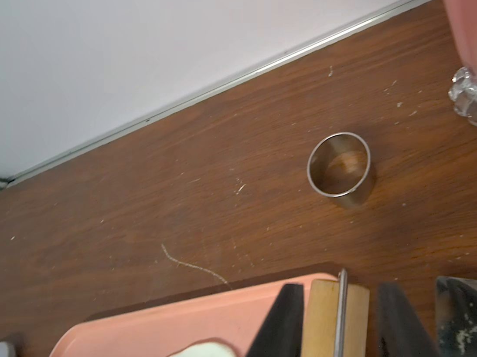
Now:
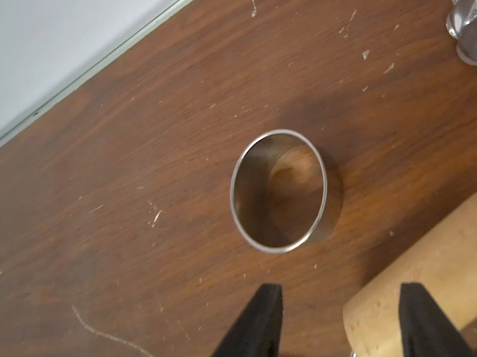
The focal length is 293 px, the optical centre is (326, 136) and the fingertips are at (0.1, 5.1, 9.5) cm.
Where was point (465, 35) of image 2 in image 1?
[458, 99]
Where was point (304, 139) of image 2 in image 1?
[361, 139]
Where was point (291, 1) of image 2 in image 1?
[355, 70]
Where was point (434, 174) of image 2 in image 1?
[434, 172]
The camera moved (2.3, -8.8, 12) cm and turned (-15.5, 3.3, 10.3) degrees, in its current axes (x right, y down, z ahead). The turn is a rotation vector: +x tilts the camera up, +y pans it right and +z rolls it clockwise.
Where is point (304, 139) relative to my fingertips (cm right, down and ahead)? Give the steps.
In image 1: (361, 139)
Lens distortion: small
Without the rotation = (361, 139) rotated by (15.5, -3.3, -10.3) degrees = (338, 53)
Parallax in y = 53 - 139 = -86 px
Pixels from centre = 53 - 136 = -83 px
Depth = (focal length * move down - pixels from centre * move ahead) / parallax = (293 * (-8.8) - (-83) * 12) / (-86) = (-2578.4 - (-996)) / (-86) = -1582.4 / (-86) = 18.4 cm
Right of the camera = (x - centre x) * depth / focal length = (304 - 326) * 18.4 / 293 = -1.4 cm
Down from the camera = (y - centre y) * depth / focal length = (139 - 136) * 18.4 / 293 = 0.2 cm
Offset = (right, down, depth) - fingertips = (-1.4, 0.2, 18.4) - (0.1, 5.1, 9.5) = (-1.5, -4.9, 8.9) cm
Would closing now pinch that exact spot? no
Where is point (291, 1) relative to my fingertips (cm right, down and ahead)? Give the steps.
In image 1: (355, 70)
Lens distortion: small
Without the rotation = (355, 70) rotated by (15.5, -3.3, -10.3) degrees = (319, -23)
Parallax in x = 319 - 291 = 28 px
Pixels from centre = 319 - 326 = -7 px
Depth = (focal length * move right - pixels from centre * move ahead) / parallax = (293 * 2.3 - (-7) * 12) / 28 = (673.9 - (-84)) / 28 = 757.9 / 28 = 27.1 cm
Right of the camera ≈ -3.3 cm
Down from the camera ≈ -11.7 cm
Offset = (right, down, depth) - fingertips = (-3.3, -11.7, 27.1) - (0.1, 5.1, 9.5) = (-3.4, -16.8, 17.6) cm
Would closing now pinch that exact spot? no
